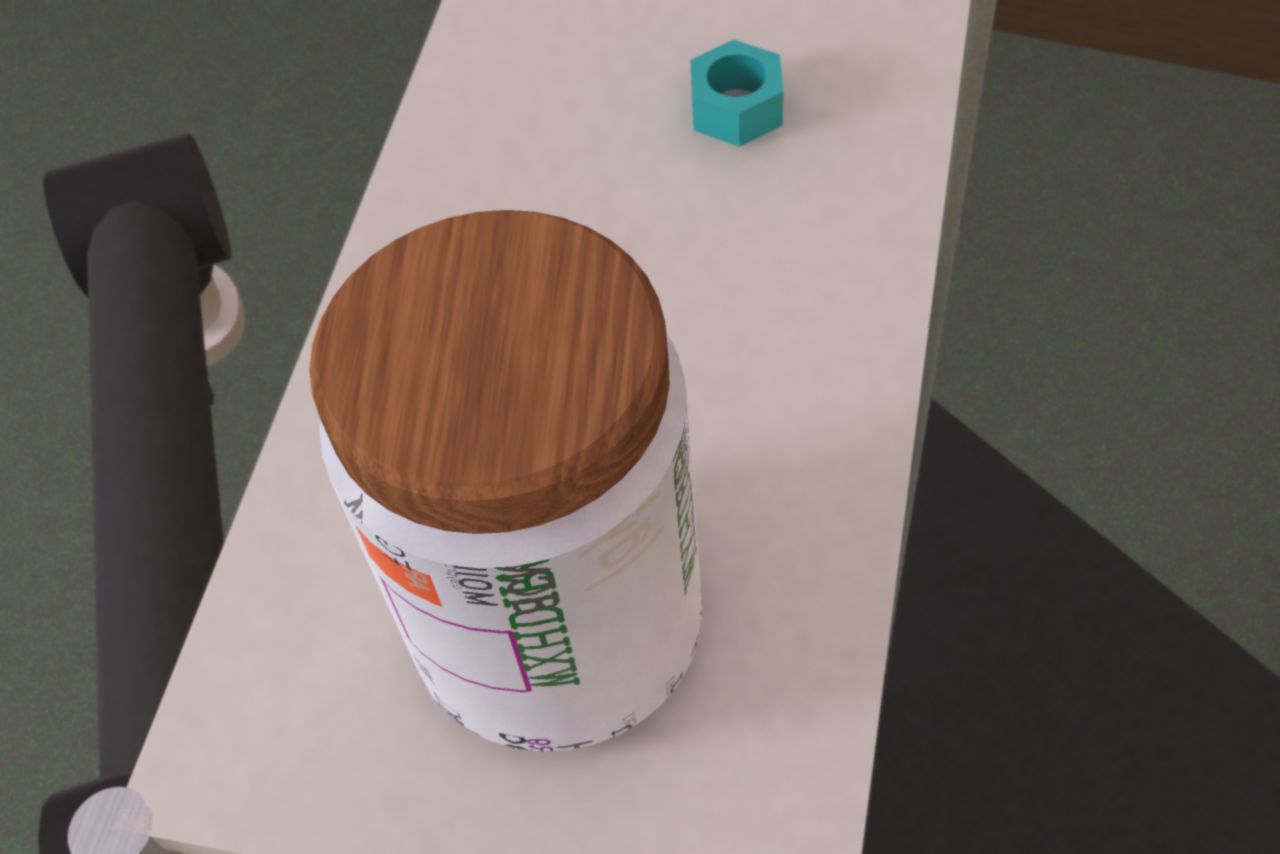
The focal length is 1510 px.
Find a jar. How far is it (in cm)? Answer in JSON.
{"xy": [517, 471], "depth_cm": 24.2}
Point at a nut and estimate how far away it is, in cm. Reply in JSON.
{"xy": [736, 74], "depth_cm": 43.6}
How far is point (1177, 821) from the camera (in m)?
0.990
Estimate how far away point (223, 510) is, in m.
2.148
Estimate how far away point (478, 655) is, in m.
0.288
